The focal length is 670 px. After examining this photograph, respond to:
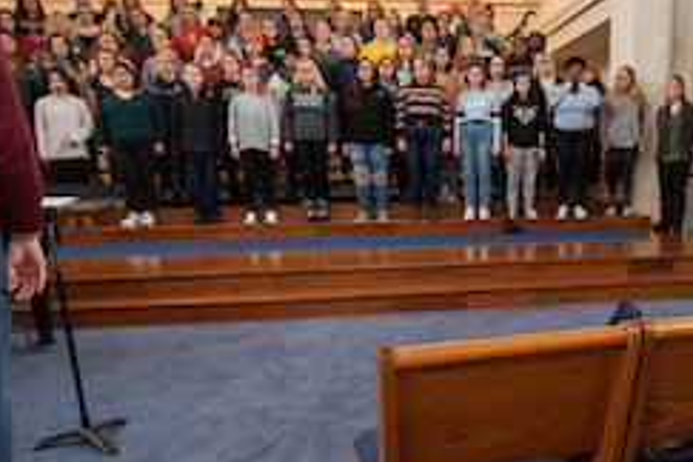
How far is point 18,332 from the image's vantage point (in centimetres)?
464

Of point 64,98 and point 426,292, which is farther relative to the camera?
point 64,98

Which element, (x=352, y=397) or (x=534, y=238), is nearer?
(x=352, y=397)

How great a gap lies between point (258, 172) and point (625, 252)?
3333 millimetres

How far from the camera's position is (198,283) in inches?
189

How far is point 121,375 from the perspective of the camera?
12.1 feet

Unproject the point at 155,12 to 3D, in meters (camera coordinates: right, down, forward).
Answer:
(-2.40, -2.87, 10.68)

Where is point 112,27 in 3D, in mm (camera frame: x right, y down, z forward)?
(-2034, -1823, 7382)

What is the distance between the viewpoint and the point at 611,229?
6293 millimetres

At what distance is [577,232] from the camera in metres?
6.14

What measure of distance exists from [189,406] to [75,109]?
3681 millimetres

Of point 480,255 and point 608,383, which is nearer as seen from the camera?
point 608,383

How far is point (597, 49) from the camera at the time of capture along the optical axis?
9620mm

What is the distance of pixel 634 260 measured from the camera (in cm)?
479

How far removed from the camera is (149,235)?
19.9 feet

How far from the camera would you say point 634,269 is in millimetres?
4798

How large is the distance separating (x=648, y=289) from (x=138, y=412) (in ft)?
11.4

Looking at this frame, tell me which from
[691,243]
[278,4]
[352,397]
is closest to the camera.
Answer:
[352,397]

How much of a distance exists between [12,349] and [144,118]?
92.3 inches

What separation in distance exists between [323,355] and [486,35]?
5.05 meters

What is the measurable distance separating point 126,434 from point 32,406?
2.09ft

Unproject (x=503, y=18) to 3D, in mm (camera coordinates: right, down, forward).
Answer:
(2470, -3150, 10456)

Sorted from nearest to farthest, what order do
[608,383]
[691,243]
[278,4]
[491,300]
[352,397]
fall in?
[608,383], [352,397], [491,300], [691,243], [278,4]
